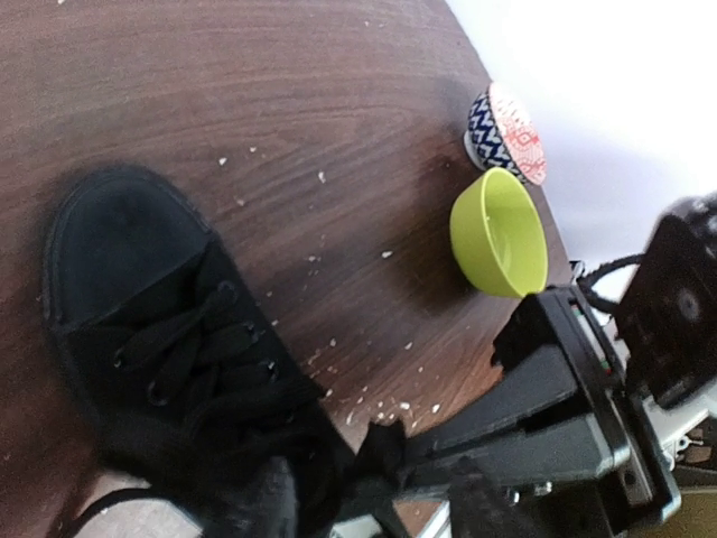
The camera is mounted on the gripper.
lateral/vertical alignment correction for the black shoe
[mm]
left 61 mm, up 5 mm
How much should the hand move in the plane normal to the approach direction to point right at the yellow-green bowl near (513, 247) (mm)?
right 132 mm, down 23 mm
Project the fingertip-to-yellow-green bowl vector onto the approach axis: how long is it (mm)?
~256 mm
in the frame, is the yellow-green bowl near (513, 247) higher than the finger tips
yes
